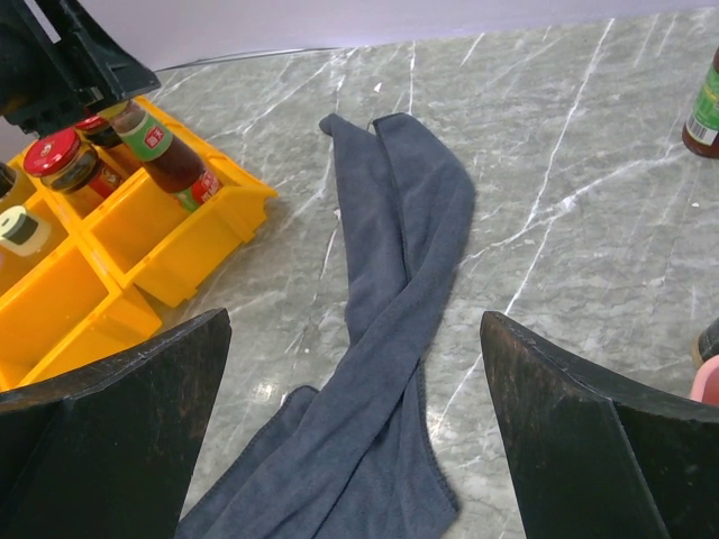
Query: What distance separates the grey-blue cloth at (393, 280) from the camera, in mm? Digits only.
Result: 404
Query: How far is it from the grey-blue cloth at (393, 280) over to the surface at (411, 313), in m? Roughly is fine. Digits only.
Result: 0.04
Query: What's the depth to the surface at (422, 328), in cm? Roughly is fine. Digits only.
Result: 38
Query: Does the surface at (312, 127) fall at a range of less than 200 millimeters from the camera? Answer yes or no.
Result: No
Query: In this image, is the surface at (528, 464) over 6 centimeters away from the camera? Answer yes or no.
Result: Yes
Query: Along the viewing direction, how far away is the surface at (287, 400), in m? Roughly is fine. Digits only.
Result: 0.39
